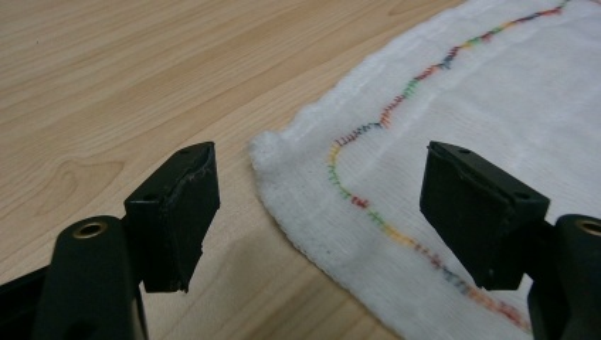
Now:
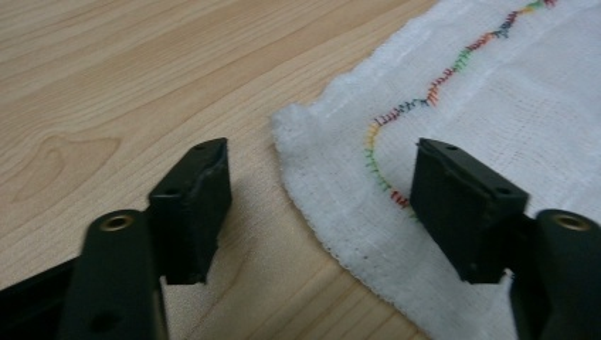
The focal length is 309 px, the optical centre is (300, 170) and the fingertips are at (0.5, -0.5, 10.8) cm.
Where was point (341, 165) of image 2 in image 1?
[308, 179]
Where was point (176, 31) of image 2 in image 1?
[171, 70]
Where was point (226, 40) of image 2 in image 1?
[213, 76]
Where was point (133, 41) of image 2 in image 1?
[135, 79]
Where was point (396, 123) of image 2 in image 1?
[354, 144]
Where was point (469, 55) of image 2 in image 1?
[417, 85]
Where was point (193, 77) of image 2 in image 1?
[185, 108]
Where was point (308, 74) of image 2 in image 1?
[281, 104]
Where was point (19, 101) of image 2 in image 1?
[39, 131]
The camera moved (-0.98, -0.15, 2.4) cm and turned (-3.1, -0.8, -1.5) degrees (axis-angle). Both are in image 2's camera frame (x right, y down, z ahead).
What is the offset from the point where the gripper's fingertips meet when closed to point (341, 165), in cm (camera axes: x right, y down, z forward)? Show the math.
Same point in image 1: (308, 179)
Lens distortion: small
Without the rotation = (308, 179) rotated by (3.1, 0.8, 1.5) degrees = (312, 163)
Disparity in x = 312 − 341 = -29 px
Pixels from centre = 312 − 300 = 12 px
Depth = (focal length × move right − pixels from centre × move ahead) ÷ disparity = (309 × (-0.98) − 12 × 2.4) ÷ (-29) = (-302.82 − 28.8) ÷ (-29) = -331.62 ÷ (-29) = 11.4 cm
Right of the camera = (x − centre x) × depth ÷ focal length = (341 − 300) × 11.4 ÷ 309 = 1.5 cm
Down from the camera = (y − centre y) × depth ÷ focal length = (165 − 170) × 11.4 ÷ 309 = -0.2 cm
Offset = (right, down, depth) − fingertips = (1.5, -0.2, 11.4) − (0.5, -0.5, 10.8) = (1.0, 0.3, 0.6) cm
Is that point where the fingertips would close? maybe
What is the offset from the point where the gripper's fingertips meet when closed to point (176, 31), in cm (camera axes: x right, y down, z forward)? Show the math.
Same point in image 1: (171, 70)
Lens distortion: small
Without the rotation = (171, 70) rotated by (3.1, 0.8, 1.5) degrees = (176, 48)
Disparity in y = 48 − 31 = 17 px
Pixels from centre = 48 − 170 = -122 px
Depth = (focal length × move down − pixels from centre × move ahead) ÷ disparity = (309 × (-0.15) − (-122) × 2.4) ÷ 17 = (-46.35 − (-292.8)) ÷ 17 = 246.45 ÷ 17 = 14.5 cm
Right of the camera = (x − centre x) × depth ÷ focal length = (176 − 300) × 14.5 ÷ 309 = -5.8 cm
Down from the camera = (y − centre y) × depth ÷ focal length = (31 − 170) × 14.5 ÷ 309 = -6.5 cm
Offset = (right, down, depth) − fingertips = (-5.8, -6.5, 14.5) − (0.5, -0.5, 10.8) = (-6.3, -6.0, 3.7) cm
Is that point where the fingertips would close? no
